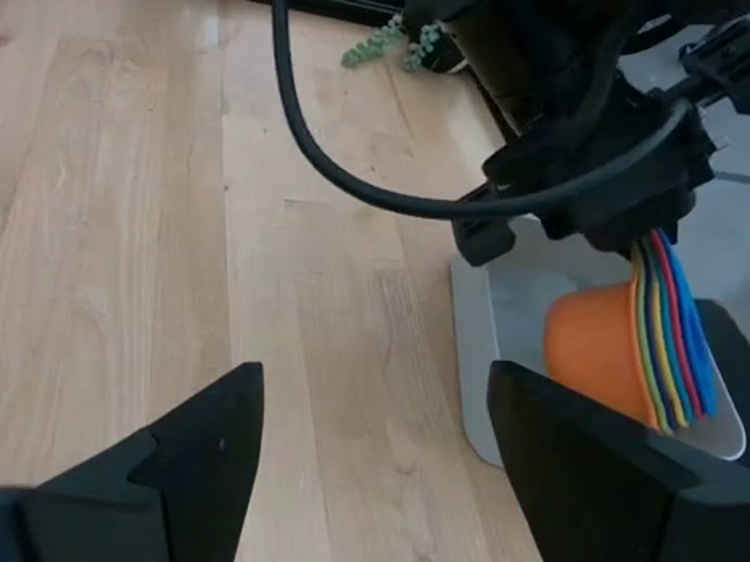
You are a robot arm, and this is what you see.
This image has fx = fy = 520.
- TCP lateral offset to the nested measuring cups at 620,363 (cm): right 15.5
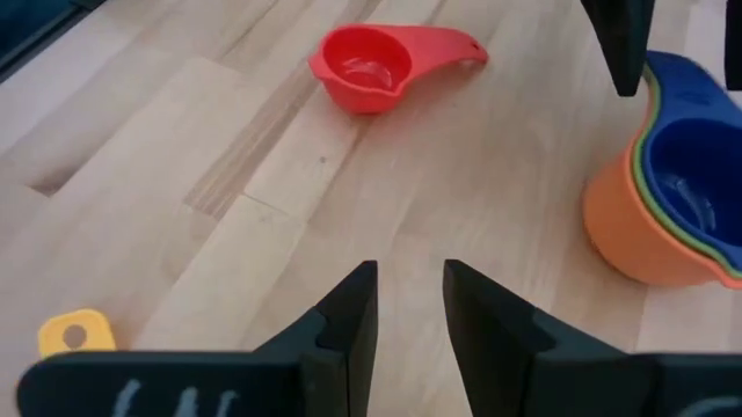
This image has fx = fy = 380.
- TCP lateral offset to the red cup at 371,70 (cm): left 1.1
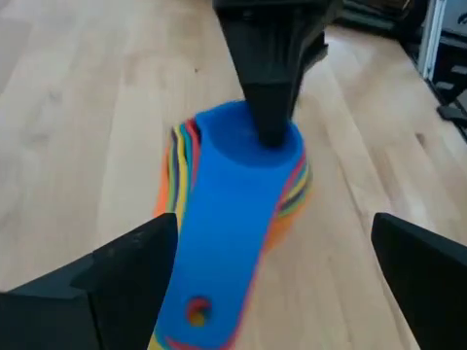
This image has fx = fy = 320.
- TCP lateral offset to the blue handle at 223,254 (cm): left 1.8
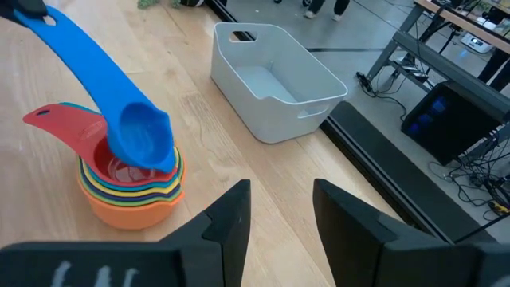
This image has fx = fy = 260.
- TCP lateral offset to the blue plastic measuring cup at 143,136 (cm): left 9.8
